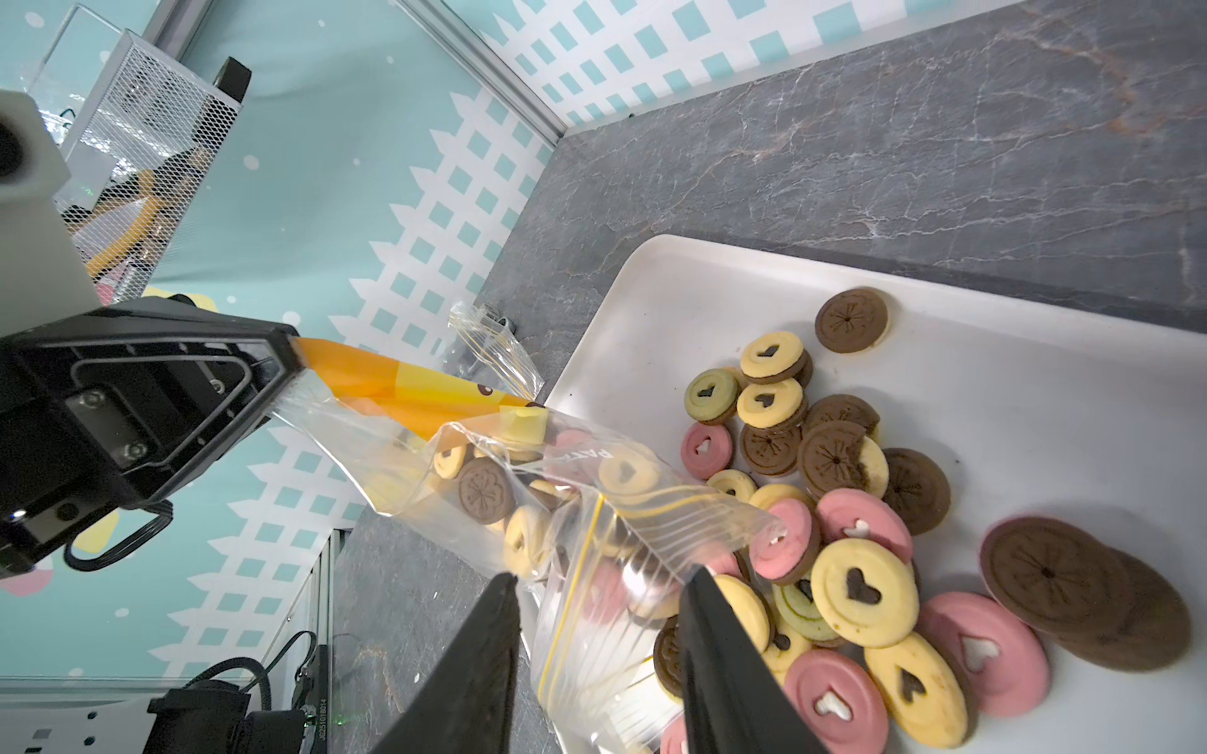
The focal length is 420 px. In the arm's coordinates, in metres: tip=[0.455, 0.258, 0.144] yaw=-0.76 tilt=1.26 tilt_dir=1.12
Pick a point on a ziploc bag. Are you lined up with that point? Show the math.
Ziploc bag: pixel (412, 428)
Where the gripper would land if lowered vertically: (802, 655)
Gap right in the picture ~ -0.078 m
Gap up in the picture ~ 0.064 m
Picture right, in the arm's axes = (cos(yaw), sin(yaw)) = (cos(-0.76), sin(-0.76)) = (0.725, -0.689)
Picture up, in the arm's axes = (-sin(yaw), cos(yaw)) = (0.689, 0.725)
Move = gap right * picture right + gap up * picture up = -0.078 * (0.725, -0.689) + 0.064 * (0.689, 0.725) = (-0.012, 0.100) m
Target = tip + move = (0.455, 0.258) + (-0.012, 0.100) = (0.443, 0.358) m
Length of the move = sqrt((-0.012)**2 + 0.100**2) = 0.101 m
Lined up (within 0.02 m)? 0.101 >= 0.02, so no
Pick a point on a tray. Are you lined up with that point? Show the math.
Tray: pixel (1053, 404)
Where the gripper would land if lowered vertically: (802, 655)
Gap right in the picture ~ 0.102 m
Gap up in the picture ~ 0.062 m
Picture right, in the arm's axes = (cos(yaw), sin(yaw)) = (cos(-0.76), sin(-0.76)) = (0.725, -0.689)
Picture up, in the arm's axes = (-sin(yaw), cos(yaw)) = (0.689, 0.725)
Move = gap right * picture right + gap up * picture up = 0.102 * (0.725, -0.689) + 0.062 * (0.689, 0.725) = (0.117, -0.025) m
Target = tip + move = (0.455, 0.258) + (0.117, -0.025) = (0.572, 0.233) m
Length of the move = sqrt(0.117**2 + (-0.025)**2) = 0.120 m
Lined up (within 0.02 m)? 0.120 >= 0.02, so no
